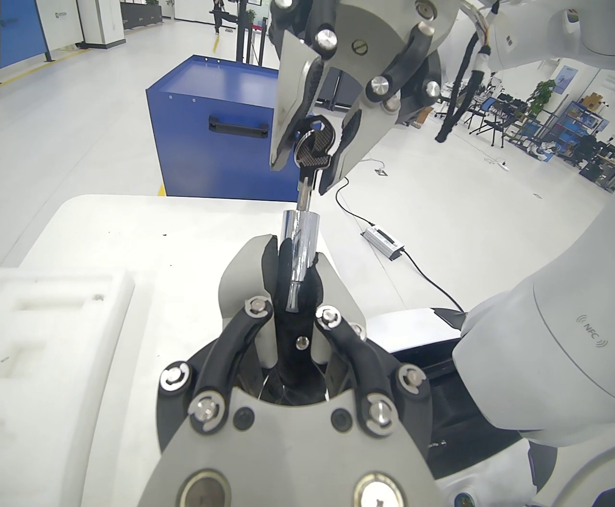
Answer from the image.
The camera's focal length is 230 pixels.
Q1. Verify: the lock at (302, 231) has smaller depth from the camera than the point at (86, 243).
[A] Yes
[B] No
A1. A

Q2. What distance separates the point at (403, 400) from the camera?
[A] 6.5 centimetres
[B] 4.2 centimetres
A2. A

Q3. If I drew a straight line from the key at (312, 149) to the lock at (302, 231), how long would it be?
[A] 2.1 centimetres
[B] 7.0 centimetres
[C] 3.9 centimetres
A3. C

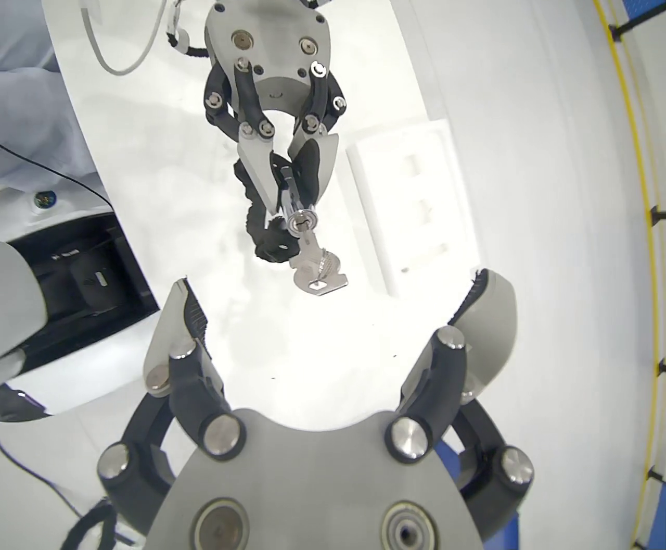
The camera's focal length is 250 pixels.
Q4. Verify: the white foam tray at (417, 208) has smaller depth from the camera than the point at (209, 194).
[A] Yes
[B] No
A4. B

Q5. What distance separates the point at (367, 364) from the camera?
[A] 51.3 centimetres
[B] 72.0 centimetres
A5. A

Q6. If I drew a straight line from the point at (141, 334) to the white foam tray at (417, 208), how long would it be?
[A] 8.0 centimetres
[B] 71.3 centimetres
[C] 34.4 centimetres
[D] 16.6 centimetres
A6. B

